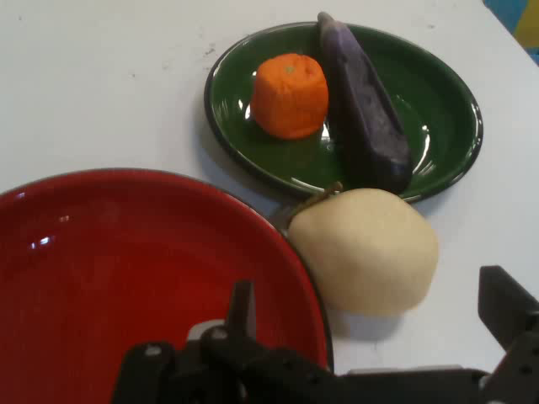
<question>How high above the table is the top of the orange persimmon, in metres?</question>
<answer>roughly 0.051 m</answer>
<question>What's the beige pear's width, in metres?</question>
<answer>roughly 0.078 m</answer>
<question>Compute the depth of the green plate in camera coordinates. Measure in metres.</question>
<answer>roughly 0.440 m</answer>
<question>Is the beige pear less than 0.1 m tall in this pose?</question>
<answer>yes</answer>
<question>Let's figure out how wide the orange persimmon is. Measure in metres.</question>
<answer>roughly 0.061 m</answer>
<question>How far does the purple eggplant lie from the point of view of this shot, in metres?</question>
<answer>roughly 0.385 m</answer>
